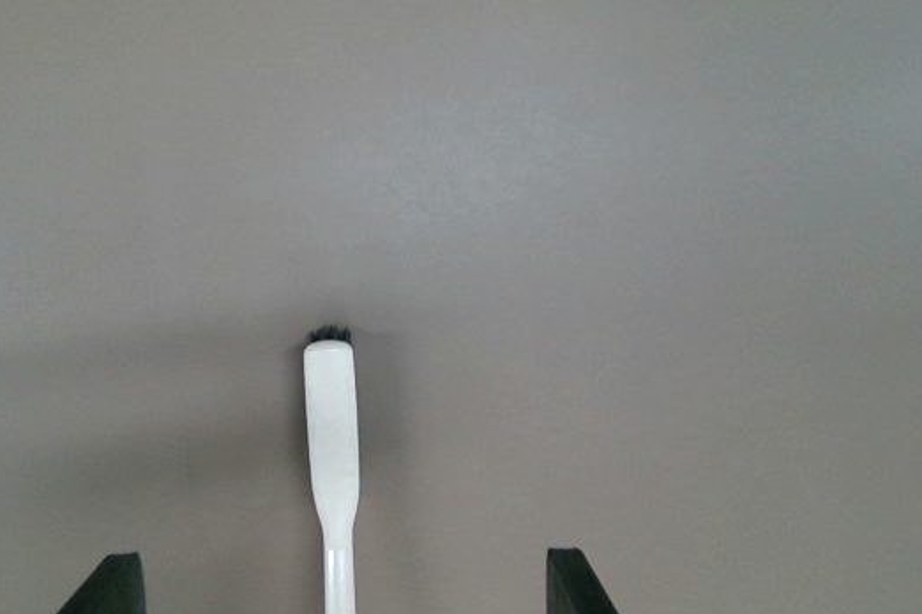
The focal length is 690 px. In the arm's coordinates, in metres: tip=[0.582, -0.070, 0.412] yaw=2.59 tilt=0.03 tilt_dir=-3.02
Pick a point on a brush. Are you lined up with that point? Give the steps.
Brush: pixel (329, 359)
Going straight down, the gripper lands at: (361, 337)
Gap right in the image ≈ -0.024 m
Gap up in the image ≈ -0.010 m
Image right, in the arm's axes = (cos(yaw), sin(yaw)) = (cos(2.59), sin(2.59)) = (-0.852, 0.524)
Image up, in the arm's axes = (-sin(yaw), cos(yaw)) = (-0.524, -0.852)
Move = gap right * image right + gap up * image up = -0.024 * (-0.852, 0.524) + (-0.010) * (-0.524, -0.852) = (0.026, -0.004) m
New position = tip + move = (0.582, -0.070) + (0.026, -0.004) = (0.608, -0.074) m
Distance to move = sqrt(0.026^2 + (-0.004)^2) = 0.026 m
Lined up (within 0.02 m)? 0.026 >= 0.02, so no
